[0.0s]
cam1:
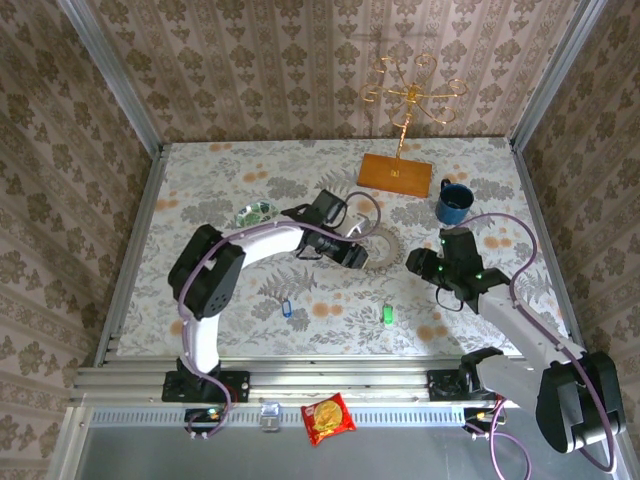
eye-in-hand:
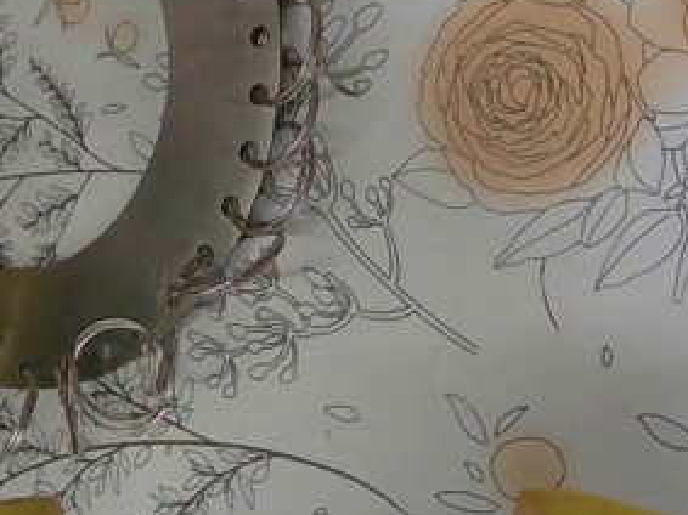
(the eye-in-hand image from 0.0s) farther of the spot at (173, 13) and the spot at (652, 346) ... the spot at (173, 13)
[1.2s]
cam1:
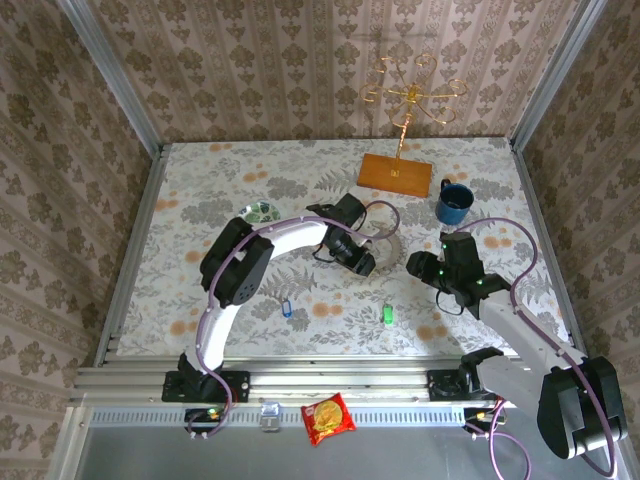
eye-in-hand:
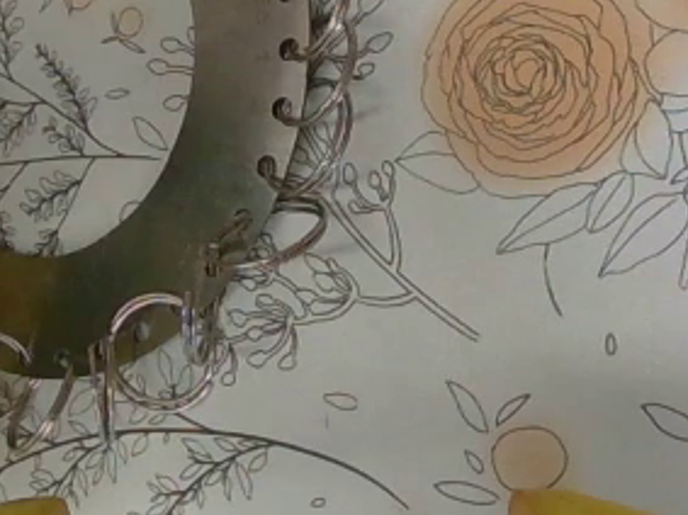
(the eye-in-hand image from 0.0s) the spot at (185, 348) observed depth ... 19.7 cm
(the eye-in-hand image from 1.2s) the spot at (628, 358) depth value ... 15.6 cm
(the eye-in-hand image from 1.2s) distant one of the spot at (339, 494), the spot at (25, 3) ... the spot at (25, 3)
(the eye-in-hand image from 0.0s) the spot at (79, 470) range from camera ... 21.0 cm
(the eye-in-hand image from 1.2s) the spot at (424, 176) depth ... 17.2 cm
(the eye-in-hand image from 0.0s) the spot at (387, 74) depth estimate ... 17.7 cm
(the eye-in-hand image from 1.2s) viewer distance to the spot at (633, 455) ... 15.6 cm
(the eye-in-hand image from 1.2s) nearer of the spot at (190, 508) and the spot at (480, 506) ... the spot at (480, 506)
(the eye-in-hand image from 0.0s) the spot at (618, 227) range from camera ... 16.0 cm
